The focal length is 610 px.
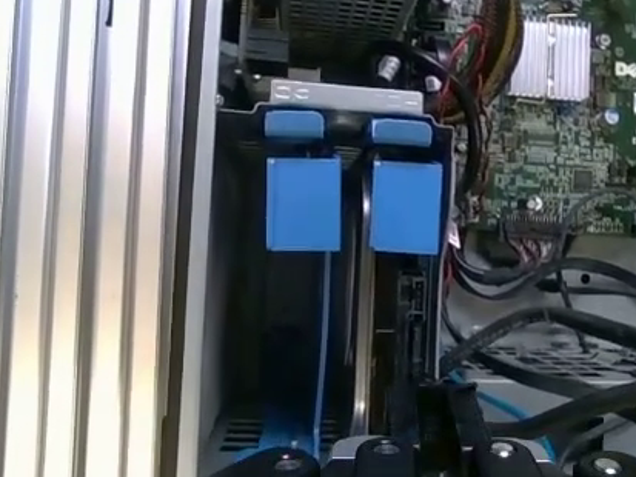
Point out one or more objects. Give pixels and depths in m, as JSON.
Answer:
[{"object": "disk", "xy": [408, 210], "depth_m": 0.173}]

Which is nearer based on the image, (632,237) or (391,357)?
(391,357)

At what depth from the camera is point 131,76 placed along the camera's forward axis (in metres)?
0.322

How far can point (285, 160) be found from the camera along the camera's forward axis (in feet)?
0.565

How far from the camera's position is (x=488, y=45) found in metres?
0.251

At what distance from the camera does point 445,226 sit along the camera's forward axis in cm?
18.2

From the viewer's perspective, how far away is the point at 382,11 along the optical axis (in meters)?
0.243

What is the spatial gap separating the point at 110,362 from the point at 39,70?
0.496 feet

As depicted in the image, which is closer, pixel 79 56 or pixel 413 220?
pixel 413 220

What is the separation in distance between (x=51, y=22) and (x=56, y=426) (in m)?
0.202

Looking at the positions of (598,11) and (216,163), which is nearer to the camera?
(216,163)

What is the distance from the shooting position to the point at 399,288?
0.583ft

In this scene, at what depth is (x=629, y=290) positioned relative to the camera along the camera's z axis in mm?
327

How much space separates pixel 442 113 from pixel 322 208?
4.36 inches

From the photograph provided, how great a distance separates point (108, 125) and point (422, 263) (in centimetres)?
20.7

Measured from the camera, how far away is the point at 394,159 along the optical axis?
17.7cm

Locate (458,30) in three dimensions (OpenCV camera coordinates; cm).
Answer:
(7.3, -10.9, 31.1)

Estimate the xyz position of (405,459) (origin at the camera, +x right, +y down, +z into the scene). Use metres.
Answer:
(0.015, 0.037, 0.102)
